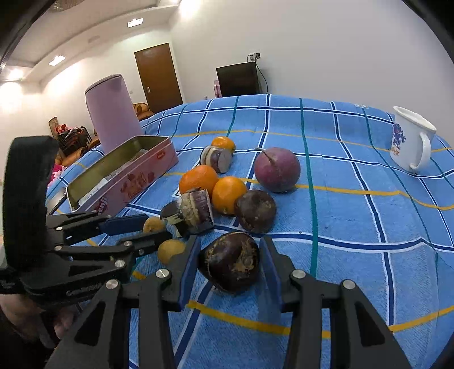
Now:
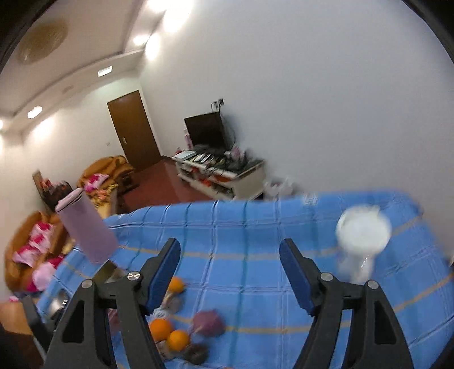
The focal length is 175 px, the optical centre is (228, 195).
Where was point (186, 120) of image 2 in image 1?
[218, 69]
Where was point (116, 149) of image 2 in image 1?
[139, 97]
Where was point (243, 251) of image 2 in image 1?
[300, 132]
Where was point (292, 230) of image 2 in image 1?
[348, 122]
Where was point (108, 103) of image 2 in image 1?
[135, 53]
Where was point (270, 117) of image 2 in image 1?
[306, 74]
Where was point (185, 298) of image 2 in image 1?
[234, 161]
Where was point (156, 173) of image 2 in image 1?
hidden
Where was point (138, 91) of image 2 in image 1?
[167, 44]
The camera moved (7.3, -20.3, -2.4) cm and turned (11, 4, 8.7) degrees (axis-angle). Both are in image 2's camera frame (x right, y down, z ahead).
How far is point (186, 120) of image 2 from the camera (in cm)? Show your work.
Match in image 1: (218, 69)
Lens distortion: too large to triangulate
Depth by eye: about 206.4 cm
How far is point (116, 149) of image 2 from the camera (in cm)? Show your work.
Match in image 1: (139, 97)
Lens distortion: too large to triangulate
Depth by eye: about 350.6 cm
